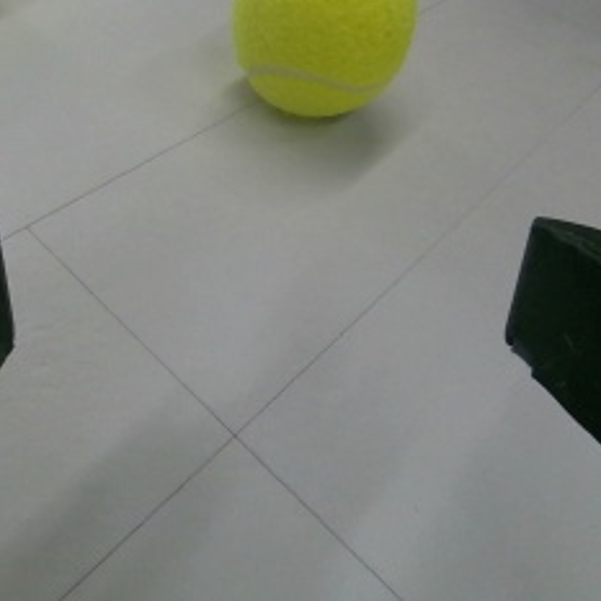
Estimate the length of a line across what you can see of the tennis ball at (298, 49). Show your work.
Actual span ≈ 6.0 cm
Edges: (236, 49), (406, 49)
Span in pixels = 406 - 236 = 170 px
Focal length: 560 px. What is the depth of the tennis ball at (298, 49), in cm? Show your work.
Distance from the camera = focal length · actual span / span in pixels = 560 · 6.0 / 170 = 19.8 cm
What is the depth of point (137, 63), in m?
0.23
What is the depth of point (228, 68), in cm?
23.8
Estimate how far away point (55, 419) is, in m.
0.14
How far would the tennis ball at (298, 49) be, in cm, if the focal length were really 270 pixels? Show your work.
Distance from the camera = focal length · actual span / span in pixels = 270 · 6.0 / 170 = 9.5 cm
